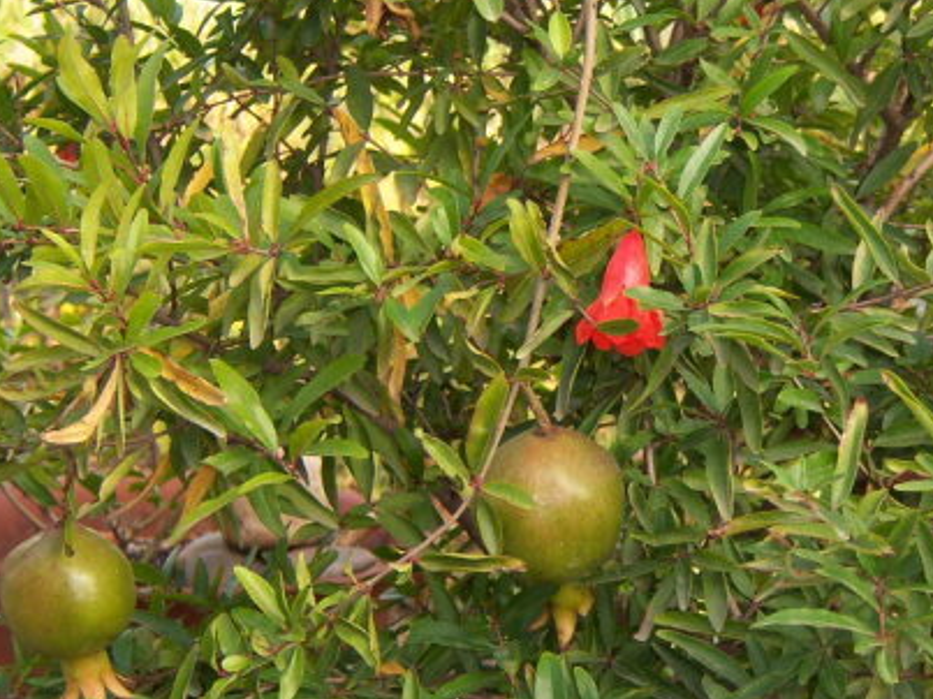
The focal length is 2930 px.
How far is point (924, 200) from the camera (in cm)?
109.7
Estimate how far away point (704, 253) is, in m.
0.955
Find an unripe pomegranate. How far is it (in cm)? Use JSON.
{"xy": [559, 514], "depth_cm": 94.6}
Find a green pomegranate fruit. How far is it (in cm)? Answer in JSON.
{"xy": [70, 607], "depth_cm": 97.2}
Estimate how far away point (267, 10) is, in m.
1.092
